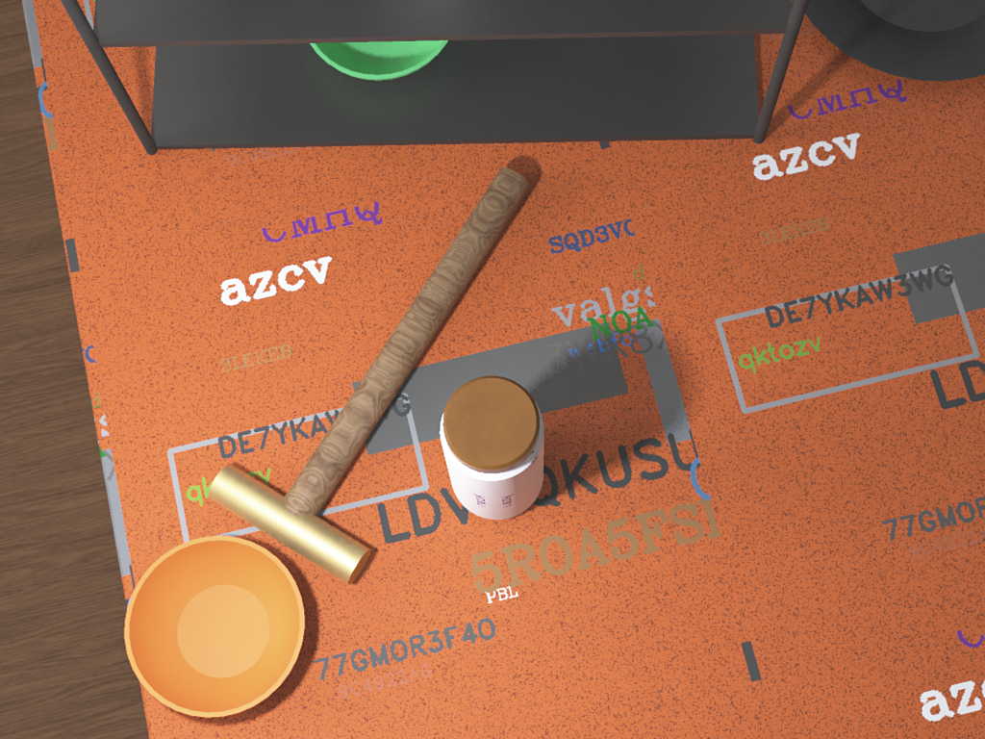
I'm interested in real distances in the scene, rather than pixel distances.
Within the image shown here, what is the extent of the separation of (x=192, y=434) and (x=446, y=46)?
0.33m

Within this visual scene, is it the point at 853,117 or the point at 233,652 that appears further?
the point at 853,117

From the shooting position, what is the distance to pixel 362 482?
1.07m

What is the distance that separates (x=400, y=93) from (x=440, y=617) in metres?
0.37

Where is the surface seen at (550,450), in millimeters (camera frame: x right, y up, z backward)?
(39, -54, -1071)

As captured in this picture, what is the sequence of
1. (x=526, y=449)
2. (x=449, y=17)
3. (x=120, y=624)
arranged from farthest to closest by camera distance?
(x=120, y=624) > (x=449, y=17) > (x=526, y=449)

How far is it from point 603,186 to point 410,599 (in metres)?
0.32

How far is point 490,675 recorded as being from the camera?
103.0cm

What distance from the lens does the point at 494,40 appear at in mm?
1152

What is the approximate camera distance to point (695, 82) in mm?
1138

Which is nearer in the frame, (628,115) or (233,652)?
(233,652)

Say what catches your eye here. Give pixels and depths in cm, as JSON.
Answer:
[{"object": "jar", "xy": [493, 446], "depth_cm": 92.5}, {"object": "hammer", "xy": [368, 401], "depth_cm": 105.8}]

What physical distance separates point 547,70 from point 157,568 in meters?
0.44

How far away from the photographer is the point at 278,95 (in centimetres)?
114.5

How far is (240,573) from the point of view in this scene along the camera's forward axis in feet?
3.42

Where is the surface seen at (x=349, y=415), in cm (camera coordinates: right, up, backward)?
(-9.4, -3.0, -105.6)

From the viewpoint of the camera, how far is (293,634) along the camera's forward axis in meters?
1.02

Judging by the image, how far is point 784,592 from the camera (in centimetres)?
104.0
